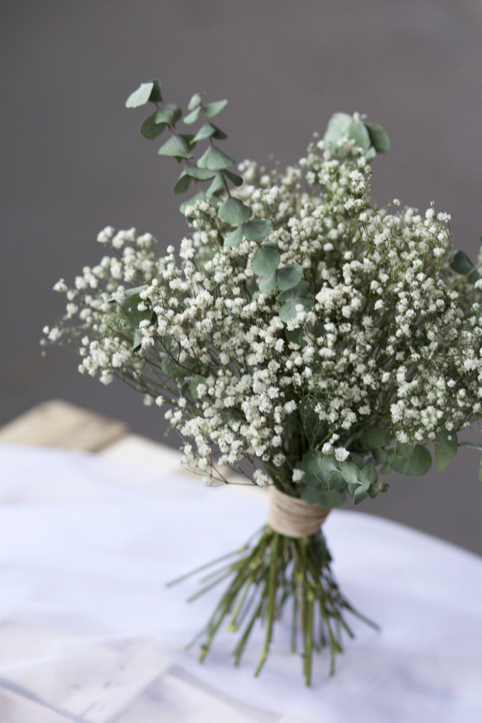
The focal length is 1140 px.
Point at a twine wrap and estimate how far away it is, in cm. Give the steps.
Pixel: (294, 515)
Edges: (270, 508), (322, 524)
Size in pixels = sqrt((322 - 270)**2 + (524 - 508)**2) = 54 px
Real size ~ 4.0 cm
Distance = focal length * real size / size in pixels = 1140 * 4.0 / 54 = 84.4 cm
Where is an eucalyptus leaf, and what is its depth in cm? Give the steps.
Pixel: (411, 461)
Edges: (387, 461), (431, 460)
Size in pixels = sqrt((431 - 387)**2 + (461 - 460)**2) = 44 px
Real size ~ 2.8 cm
Distance = focal length * real size / size in pixels = 1140 * 2.8 / 44 = 72.5 cm
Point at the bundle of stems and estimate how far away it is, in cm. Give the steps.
Pixel: (273, 593)
Edges: (169, 583), (377, 626)
Size in pixels = sqrt((377 - 169)**2 + (626 - 583)**2) = 212 px
Real size ~ 16.1 cm
Distance = focal length * real size / size in pixels = 1140 * 16.1 / 212 = 86.6 cm
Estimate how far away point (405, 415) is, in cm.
68.7
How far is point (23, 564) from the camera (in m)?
0.91
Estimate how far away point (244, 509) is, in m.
1.03
